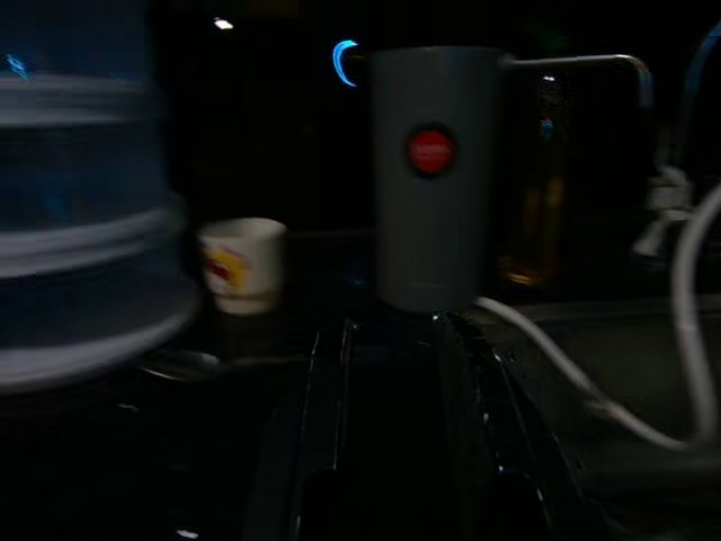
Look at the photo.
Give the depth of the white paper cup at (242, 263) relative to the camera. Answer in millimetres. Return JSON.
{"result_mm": 448}

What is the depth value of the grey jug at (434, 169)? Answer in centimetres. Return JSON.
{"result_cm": 41.6}

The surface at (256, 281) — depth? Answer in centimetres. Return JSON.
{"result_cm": 45.8}

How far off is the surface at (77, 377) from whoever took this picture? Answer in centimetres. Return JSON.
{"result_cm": 36.7}

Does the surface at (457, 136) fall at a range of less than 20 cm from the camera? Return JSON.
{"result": false}

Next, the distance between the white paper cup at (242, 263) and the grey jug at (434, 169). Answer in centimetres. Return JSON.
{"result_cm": 20.1}

